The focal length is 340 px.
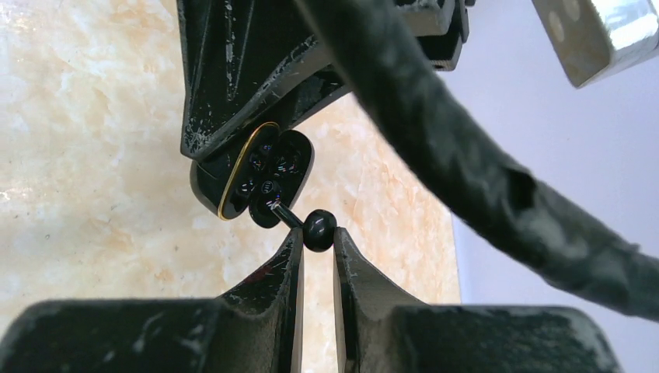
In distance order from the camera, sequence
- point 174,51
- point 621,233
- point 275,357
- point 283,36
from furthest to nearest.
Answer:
point 621,233
point 174,51
point 283,36
point 275,357

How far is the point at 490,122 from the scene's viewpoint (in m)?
0.58

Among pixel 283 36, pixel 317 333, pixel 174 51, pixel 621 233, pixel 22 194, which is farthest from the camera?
pixel 621 233

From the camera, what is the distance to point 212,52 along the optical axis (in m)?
0.14

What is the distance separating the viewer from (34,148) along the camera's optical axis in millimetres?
241

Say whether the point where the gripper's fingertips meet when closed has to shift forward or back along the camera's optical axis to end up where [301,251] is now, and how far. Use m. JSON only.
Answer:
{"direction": "back", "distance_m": 0.032}

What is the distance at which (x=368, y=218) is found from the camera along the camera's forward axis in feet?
1.55

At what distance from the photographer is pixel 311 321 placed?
0.39 m

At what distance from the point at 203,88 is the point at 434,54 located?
0.10 m

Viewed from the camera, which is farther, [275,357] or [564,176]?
[564,176]

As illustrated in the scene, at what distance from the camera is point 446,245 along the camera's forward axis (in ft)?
1.99

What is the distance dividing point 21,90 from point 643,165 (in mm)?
671

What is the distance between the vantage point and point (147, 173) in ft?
0.95

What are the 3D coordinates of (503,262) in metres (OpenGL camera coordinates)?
(0.307, -0.130, -0.591)

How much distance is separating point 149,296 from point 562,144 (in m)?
0.58

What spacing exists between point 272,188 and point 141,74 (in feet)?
0.69

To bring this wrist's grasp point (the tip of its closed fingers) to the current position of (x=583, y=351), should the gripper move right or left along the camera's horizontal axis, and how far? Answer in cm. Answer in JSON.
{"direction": "right", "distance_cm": 2.9}

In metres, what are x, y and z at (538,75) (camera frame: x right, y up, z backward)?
(0.327, 0.177, -0.520)

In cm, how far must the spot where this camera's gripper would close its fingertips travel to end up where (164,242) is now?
20.5

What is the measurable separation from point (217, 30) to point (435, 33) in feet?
0.28

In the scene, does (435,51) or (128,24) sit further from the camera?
(128,24)

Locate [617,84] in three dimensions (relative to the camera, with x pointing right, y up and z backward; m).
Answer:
(0.393, 0.143, -0.453)

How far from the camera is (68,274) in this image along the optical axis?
0.25 meters

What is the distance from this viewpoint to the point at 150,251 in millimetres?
287

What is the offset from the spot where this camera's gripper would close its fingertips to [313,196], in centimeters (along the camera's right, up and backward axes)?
(-1.6, 1.2, -26.1)

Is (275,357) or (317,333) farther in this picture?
(317,333)

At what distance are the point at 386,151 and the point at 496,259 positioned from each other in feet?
0.96
